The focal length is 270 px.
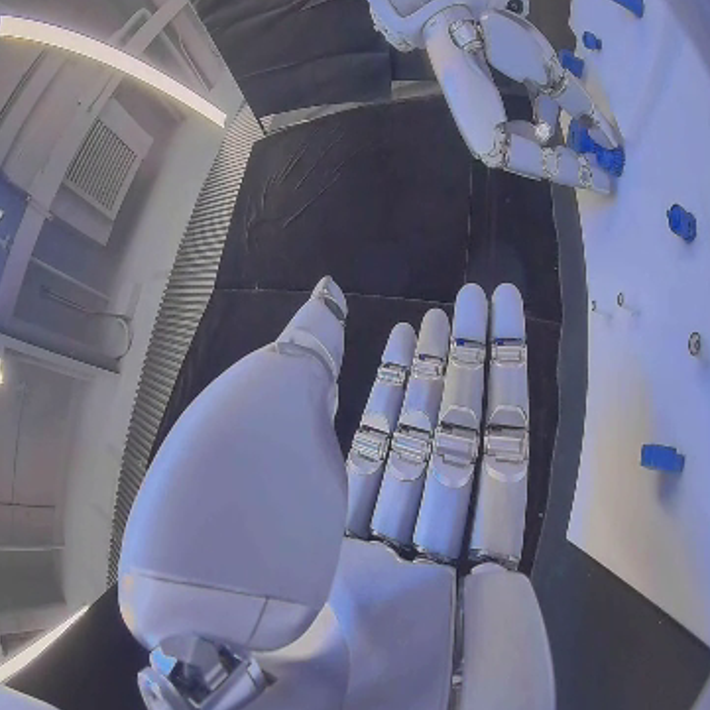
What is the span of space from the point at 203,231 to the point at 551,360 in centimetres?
163.3

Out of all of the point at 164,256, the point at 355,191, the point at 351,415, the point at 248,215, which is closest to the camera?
the point at 351,415

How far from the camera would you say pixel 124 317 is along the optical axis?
1.317 m

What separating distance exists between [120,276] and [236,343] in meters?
1.381

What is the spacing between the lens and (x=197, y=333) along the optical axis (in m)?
1.036

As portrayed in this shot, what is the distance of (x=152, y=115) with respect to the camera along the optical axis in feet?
4.941

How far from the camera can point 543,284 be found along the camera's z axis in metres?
0.632

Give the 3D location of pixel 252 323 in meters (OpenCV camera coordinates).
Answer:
(-0.379, -0.099, 0.945)

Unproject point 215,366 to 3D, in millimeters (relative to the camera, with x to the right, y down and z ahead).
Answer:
(-546, 31, 952)

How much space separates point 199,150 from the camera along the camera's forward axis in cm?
160.0

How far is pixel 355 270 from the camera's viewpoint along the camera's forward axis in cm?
84.7

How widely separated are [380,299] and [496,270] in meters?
0.341

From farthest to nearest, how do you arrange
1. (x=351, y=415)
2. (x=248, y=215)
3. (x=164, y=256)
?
(x=164, y=256) → (x=248, y=215) → (x=351, y=415)

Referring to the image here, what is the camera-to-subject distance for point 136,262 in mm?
1410

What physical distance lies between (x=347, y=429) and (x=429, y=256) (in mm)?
466

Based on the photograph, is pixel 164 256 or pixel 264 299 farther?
pixel 164 256

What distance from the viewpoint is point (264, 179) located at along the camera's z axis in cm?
113.4

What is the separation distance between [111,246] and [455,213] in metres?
2.301

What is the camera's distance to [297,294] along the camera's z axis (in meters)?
0.903

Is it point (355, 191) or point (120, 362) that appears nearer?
point (355, 191)

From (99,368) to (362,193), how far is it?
1732mm

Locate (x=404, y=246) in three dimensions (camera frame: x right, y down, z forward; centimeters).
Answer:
(15.4, -26.6, 80.2)

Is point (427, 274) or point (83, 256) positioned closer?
point (427, 274)
